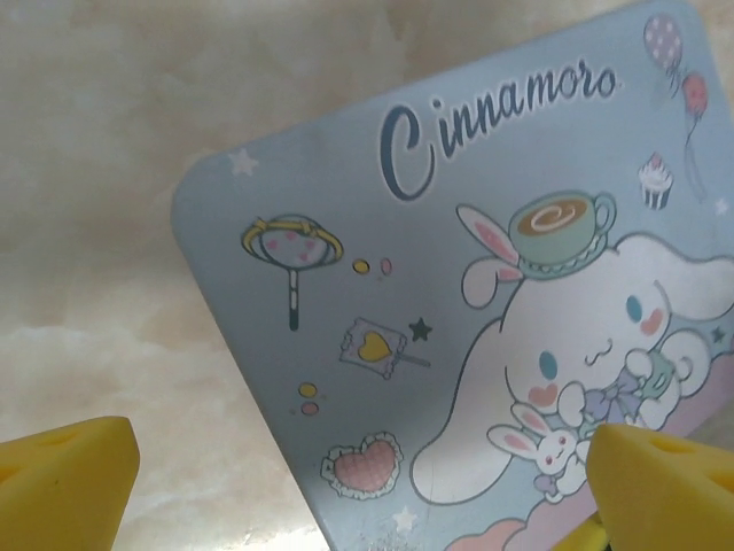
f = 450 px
[request] How far is the tin lid at pixel [482, 230] from me, looking through this camera?
[reply] 12.2 cm
[request] Measure pixel [111, 386] to the tin lid at pixel [482, 230], straight line.
[reply] 13.4 cm
[request] In this picture, how far from the camera is pixel [729, 372]?
[reply] 14.1 cm
[request] What is the depth value of pixel [108, 94]?
[reply] 15.8 cm
[request] how far away is pixel [202, 325] from the camera in this shot
[reply] 16.6 cm
[request] How far is pixel [108, 94] away from pixel [551, 250]?
[reply] 15.7 cm
[request] Please tell me the depth of pixel [111, 386] as seen from the camera.
[reply] 15.6 cm
